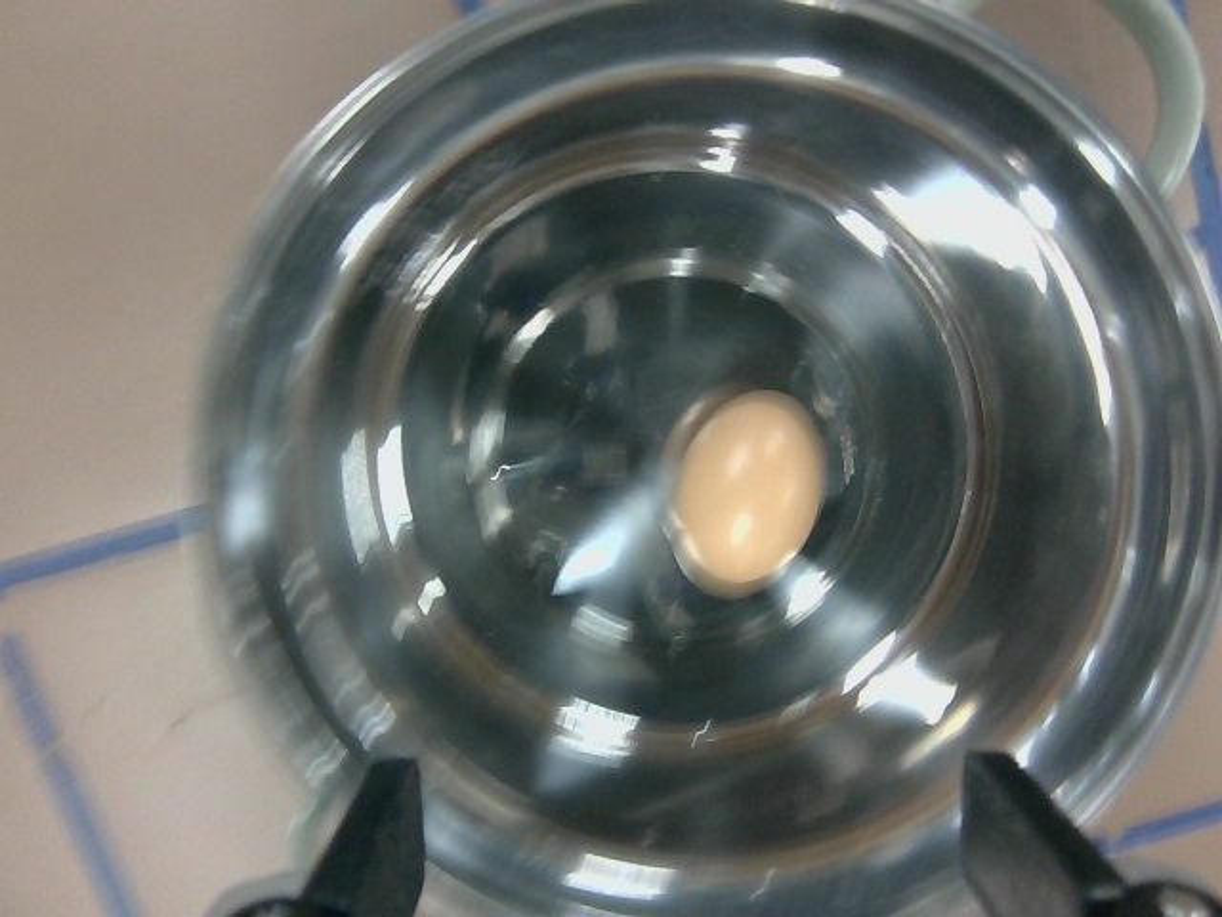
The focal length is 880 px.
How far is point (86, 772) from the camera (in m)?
0.36
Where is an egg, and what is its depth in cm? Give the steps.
Position in the image: (728, 505)
Edges: (721, 597), (772, 391)
Span in the image = √((772 - 721)² + (597 - 391)²) = 212 px
True span ≈ 7.5 cm
Distance = focal length · true span / span in the image = 880 · 7.5 / 212 = 31.1 cm
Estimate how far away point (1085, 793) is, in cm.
23.1
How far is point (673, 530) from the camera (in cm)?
31.2
